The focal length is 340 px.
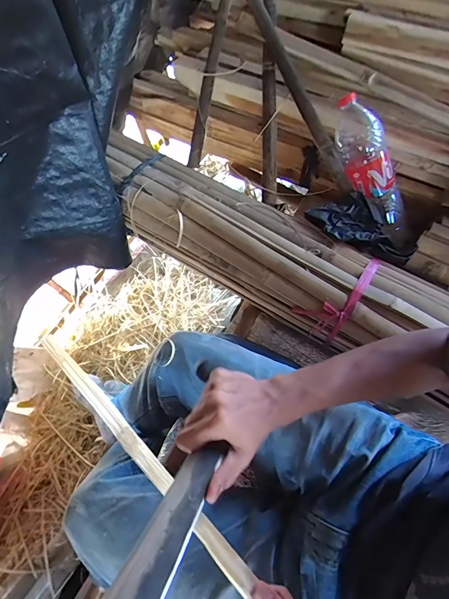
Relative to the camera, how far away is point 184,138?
0.899 meters

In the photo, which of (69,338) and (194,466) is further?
(69,338)

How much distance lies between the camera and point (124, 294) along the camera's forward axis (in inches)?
47.34

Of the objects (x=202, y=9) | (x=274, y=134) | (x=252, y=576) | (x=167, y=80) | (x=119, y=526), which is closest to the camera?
(x=252, y=576)

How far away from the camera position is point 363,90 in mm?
707

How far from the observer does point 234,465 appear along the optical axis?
358mm

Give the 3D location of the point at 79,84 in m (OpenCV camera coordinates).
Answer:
(-0.227, -0.335, 0.535)

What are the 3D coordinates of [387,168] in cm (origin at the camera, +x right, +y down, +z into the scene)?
(31.8, -25.4, 66.7)

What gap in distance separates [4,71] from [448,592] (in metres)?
0.734

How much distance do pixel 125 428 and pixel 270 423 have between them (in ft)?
0.517

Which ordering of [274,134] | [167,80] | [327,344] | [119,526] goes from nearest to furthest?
[119,526] → [327,344] → [274,134] → [167,80]

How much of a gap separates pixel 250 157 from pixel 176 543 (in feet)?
2.621

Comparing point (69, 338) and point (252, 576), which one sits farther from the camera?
point (69, 338)

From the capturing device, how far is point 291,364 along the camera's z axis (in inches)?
24.23

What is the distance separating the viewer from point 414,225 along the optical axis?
76.8 centimetres

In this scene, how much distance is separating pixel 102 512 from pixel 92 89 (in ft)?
2.157

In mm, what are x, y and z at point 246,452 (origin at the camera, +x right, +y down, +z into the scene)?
(23, 164, 369)

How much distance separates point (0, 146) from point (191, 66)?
1.558 ft

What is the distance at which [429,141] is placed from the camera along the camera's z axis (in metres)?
0.676

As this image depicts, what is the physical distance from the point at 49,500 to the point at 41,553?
0.119 m

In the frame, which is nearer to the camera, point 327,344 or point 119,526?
point 119,526

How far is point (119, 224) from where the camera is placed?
72.2 cm

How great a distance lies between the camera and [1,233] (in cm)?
63.4
